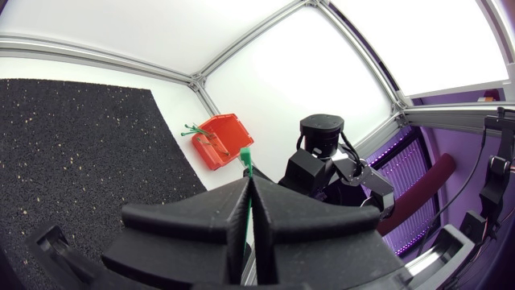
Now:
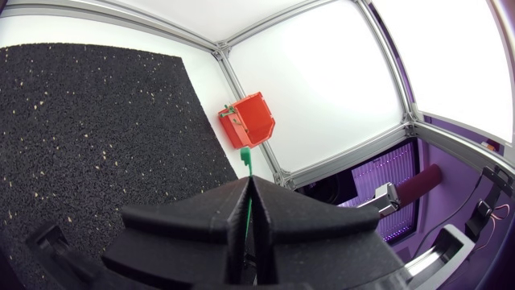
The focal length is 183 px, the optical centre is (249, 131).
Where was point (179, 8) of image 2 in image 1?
[144, 46]
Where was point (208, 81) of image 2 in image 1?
[181, 110]
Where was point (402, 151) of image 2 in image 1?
[410, 151]
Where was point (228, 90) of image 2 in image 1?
[206, 117]
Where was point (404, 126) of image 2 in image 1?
[394, 118]
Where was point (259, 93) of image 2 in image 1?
[233, 115]
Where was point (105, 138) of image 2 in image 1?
[74, 148]
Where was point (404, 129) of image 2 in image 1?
[395, 120]
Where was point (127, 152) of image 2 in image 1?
[90, 161]
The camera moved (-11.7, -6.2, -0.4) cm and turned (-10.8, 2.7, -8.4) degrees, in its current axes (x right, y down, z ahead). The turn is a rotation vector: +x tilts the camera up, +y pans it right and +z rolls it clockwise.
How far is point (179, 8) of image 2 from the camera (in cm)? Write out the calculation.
In image 1: (144, 46)
Lens distortion: too large to triangulate
Depth by eye ~ 40.9 cm
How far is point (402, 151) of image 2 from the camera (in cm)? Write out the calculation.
In image 1: (410, 151)
Lens distortion: too large to triangulate
Depth by eye ~ 214.8 cm
